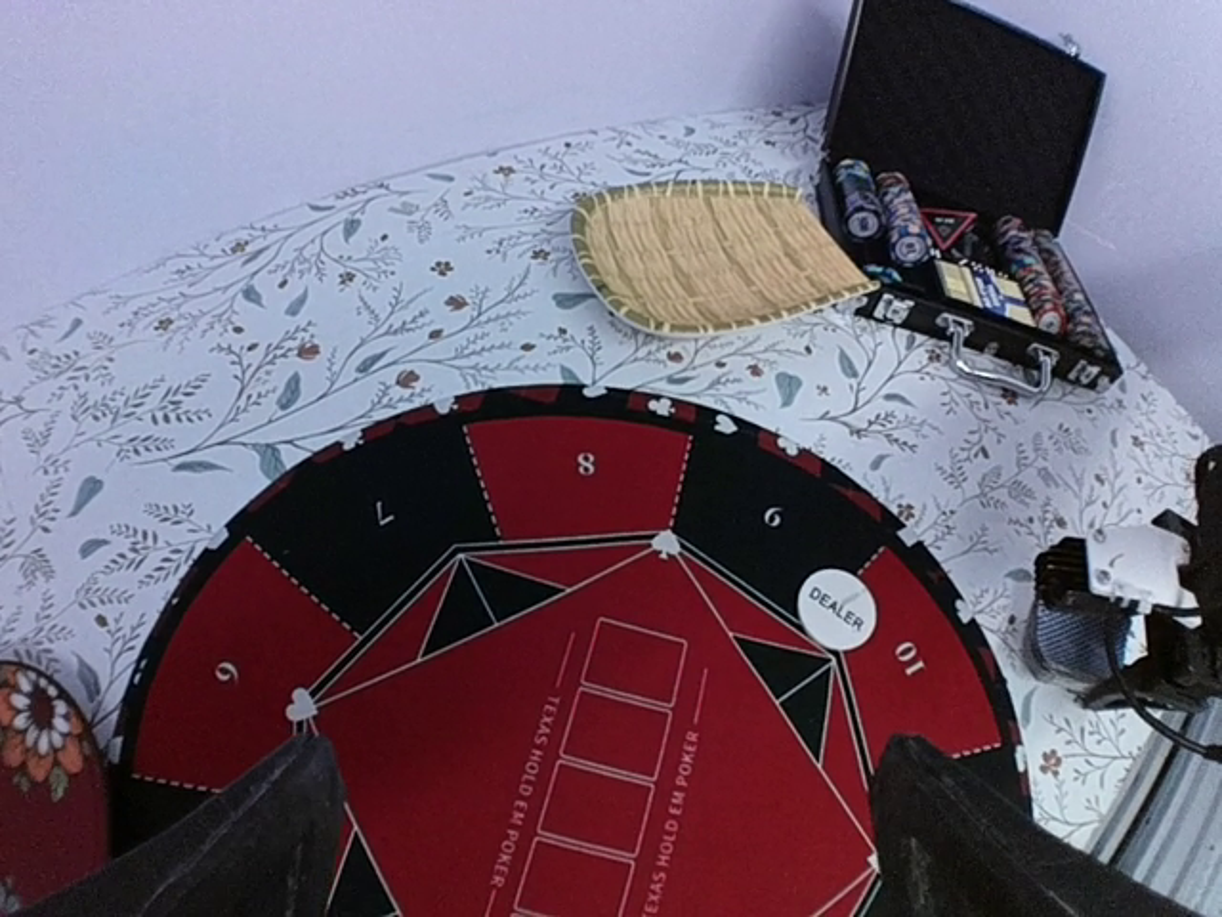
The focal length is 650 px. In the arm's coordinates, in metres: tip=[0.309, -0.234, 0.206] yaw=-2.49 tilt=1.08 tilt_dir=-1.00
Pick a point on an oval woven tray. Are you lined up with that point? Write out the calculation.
Oval woven tray: at (684, 256)
Where the gripper would land if lowered straight down: (543, 830)
Offset right in the picture ~ 0.086 m
Offset up in the picture ~ 0.385 m
Picture right, in the arm's axes = (cos(yaw), sin(yaw)) = (cos(-2.49), sin(-2.49)) = (-0.795, -0.606)
Picture up, in the arm's axes = (-sin(yaw), cos(yaw)) = (0.606, -0.795)
Move = offset right * picture right + offset up * picture up = 0.086 * (-0.795, -0.606) + 0.385 * (0.606, -0.795) = (0.165, -0.358) m
Goal = tip + move = (0.309, -0.234) + (0.165, -0.358) = (0.474, -0.592) m
Length of the move = sqrt(0.165**2 + (-0.358)**2) = 0.394 m
Lined up (within 0.02 m)? 0.394 >= 0.02, so no
